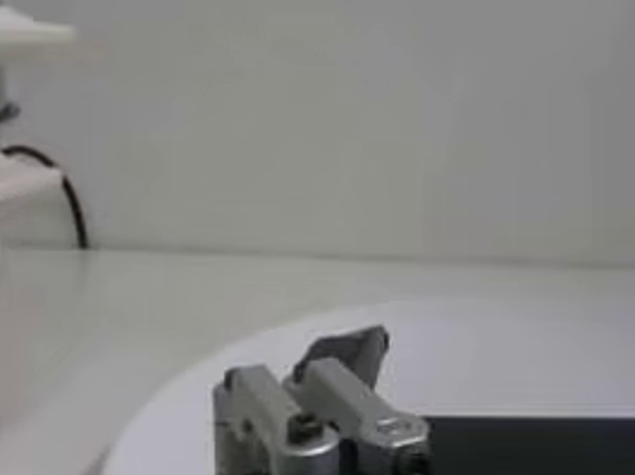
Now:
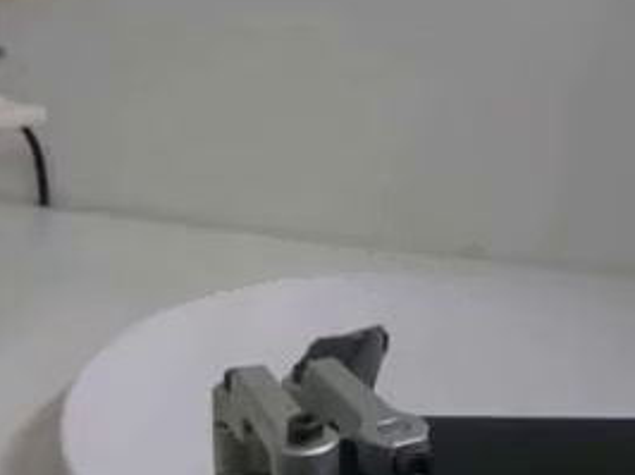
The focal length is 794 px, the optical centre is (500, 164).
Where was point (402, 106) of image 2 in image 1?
[432, 118]
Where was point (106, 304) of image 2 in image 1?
[148, 351]
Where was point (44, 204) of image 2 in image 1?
[83, 245]
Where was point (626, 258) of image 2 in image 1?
out of view
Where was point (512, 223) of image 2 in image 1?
[554, 228]
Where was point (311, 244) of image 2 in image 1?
[352, 267]
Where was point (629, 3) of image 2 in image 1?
out of view
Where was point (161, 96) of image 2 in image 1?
[190, 130]
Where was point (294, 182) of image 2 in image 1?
[330, 205]
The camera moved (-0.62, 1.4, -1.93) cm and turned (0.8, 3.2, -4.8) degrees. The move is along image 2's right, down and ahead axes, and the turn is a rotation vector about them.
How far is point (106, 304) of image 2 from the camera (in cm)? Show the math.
Match in image 1: (148, 351)
Lens distortion: small
Without the rotation = (148, 351) rotated by (-0.8, -3.2, 4.8) degrees = (77, 335)
Shift in y = 335 - 304 = 31 px
Pixels from centre = 335 - 164 = 171 px
Depth = (focal length × move down - pixels from centre × move ahead) / shift = (794 × 1.4 - 171 × (-1.93)) / 31 = (1111.6 - (-330.03)) / 31 = 1441.63 / 31 = 46.5 cm
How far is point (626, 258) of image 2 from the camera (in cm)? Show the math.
Match in image 1: out of view, so can't triangulate
Depth by eye ≈ 69.6 cm
